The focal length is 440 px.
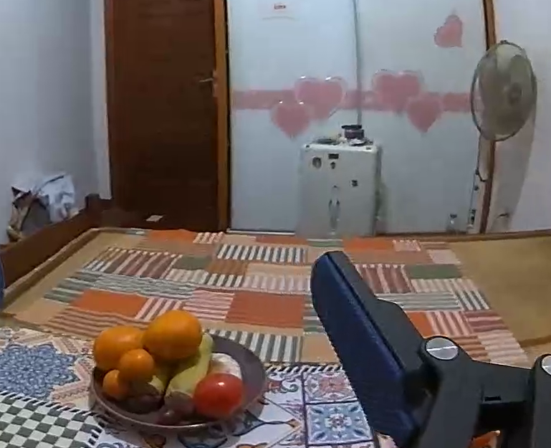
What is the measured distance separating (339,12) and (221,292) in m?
1.664

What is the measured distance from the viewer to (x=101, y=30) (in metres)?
2.730

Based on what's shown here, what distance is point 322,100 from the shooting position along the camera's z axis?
7.444 ft

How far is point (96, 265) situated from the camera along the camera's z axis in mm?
1275

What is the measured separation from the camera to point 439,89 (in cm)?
221.0

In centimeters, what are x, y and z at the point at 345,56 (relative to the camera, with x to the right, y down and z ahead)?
(39.8, -84.7, 219.7)

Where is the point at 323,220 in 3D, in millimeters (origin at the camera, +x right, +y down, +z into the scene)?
(223, -12, 2058)

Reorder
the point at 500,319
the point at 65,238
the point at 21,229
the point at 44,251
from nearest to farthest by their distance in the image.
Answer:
1. the point at 500,319
2. the point at 44,251
3. the point at 65,238
4. the point at 21,229

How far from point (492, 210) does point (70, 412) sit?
230.5 centimetres

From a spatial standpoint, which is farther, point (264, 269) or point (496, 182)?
point (496, 182)

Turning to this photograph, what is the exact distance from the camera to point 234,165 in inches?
93.97

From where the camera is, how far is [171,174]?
2.991m

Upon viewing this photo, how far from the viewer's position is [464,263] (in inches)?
52.88

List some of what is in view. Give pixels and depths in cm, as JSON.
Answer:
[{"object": "red tomato", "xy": [218, 394], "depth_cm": 40.4}, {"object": "large orange", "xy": [171, 334], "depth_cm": 45.0}, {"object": "dark round plate", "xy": [251, 367], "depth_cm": 51.0}]

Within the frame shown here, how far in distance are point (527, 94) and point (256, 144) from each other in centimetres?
143.2

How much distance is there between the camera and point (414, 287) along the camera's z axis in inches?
47.11

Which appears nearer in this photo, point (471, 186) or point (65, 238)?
point (65, 238)

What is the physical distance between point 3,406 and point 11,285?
0.764 meters
